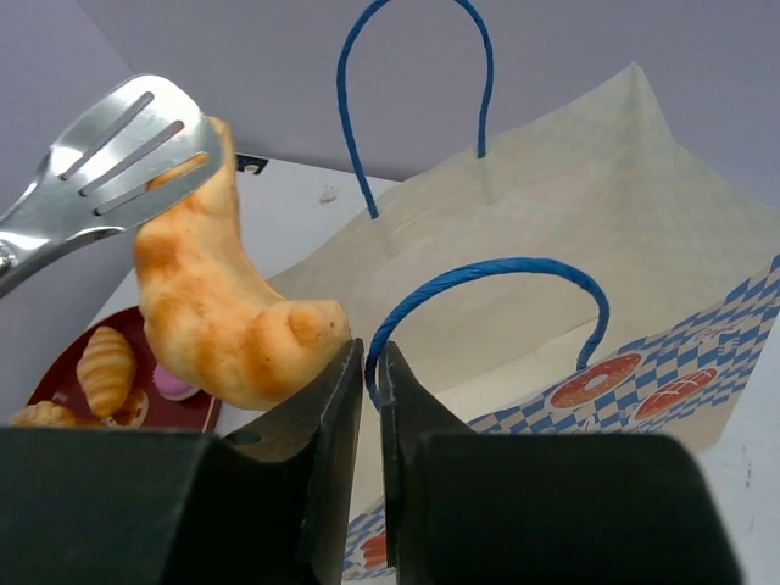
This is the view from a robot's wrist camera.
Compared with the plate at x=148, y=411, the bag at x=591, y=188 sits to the right in the photo.
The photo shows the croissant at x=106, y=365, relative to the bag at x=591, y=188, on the left.
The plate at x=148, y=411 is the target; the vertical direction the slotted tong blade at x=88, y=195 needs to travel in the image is down.
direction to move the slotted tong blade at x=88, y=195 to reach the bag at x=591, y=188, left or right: right
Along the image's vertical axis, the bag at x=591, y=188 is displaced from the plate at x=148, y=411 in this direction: up.
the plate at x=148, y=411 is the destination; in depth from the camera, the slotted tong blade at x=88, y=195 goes farther
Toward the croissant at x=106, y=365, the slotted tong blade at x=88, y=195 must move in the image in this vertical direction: down.
